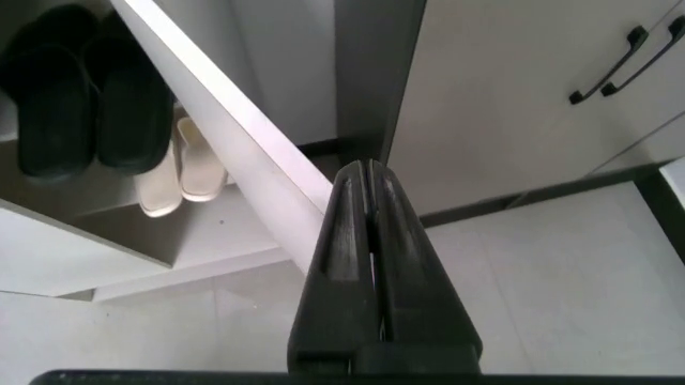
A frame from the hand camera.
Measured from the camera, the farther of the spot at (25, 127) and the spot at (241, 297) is the spot at (241, 297).
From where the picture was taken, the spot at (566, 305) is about 0.901 metres away.
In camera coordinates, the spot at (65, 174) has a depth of 0.376 metres.
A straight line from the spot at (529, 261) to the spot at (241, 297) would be 0.763 metres long.
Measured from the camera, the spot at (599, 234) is 0.952 metres away.
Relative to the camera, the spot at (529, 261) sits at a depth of 0.929 metres.
